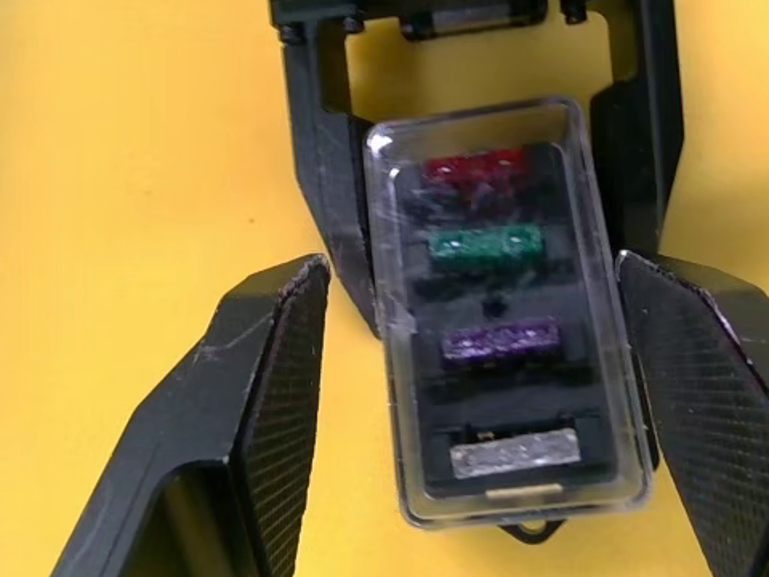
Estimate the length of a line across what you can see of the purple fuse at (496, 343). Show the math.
Real size: about 2.1 cm
Opposite edges: (442, 351), (559, 335)
Size in pixels = sqrt((559 - 442)^2 + (351 - 335)^2) = 118 px
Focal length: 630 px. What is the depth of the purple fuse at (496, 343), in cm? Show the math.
Distance = focal length * real size / size in pixels = 630 * 2.1 / 118 = 11.2 cm
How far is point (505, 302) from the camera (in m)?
0.12
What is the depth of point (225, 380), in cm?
6.6
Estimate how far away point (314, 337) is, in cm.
9.4
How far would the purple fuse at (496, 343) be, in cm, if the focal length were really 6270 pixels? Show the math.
Distance = focal length * real size / size in pixels = 6270 * 2.1 / 118 = 111.6 cm
